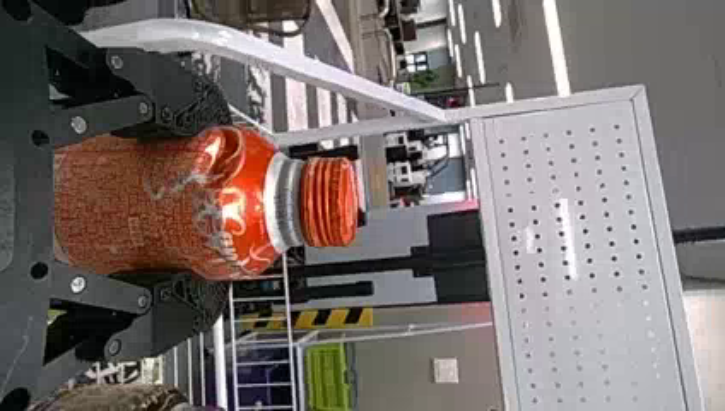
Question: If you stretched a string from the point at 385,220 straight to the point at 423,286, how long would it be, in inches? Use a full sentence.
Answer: The straight-line distance between the point at 385,220 and the point at 423,286 is 17.4 in.

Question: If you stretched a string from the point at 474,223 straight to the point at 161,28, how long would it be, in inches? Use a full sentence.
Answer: The straight-line distance between the point at 474,223 and the point at 161,28 is 49.4 in.

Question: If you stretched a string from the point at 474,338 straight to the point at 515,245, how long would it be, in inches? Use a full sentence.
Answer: The straight-line distance between the point at 474,338 and the point at 515,245 is 65.3 in.

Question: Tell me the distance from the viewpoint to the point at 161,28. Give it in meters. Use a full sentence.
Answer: From where the picture was taken, the point at 161,28 is about 0.227 m away.

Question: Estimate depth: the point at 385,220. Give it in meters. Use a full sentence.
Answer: The range from the camera to the point at 385,220 is 2.211 m.

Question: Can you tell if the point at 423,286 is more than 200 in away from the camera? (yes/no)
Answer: No.

